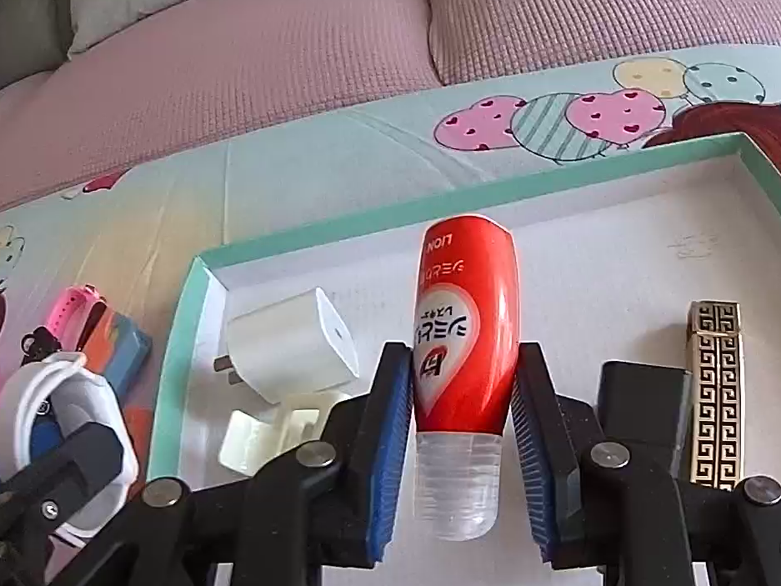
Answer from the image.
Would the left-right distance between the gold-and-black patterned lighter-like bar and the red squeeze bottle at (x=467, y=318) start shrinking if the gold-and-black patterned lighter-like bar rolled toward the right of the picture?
no

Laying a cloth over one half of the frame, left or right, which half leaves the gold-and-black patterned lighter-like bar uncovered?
left

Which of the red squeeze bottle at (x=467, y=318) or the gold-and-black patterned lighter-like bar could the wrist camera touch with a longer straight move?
the gold-and-black patterned lighter-like bar

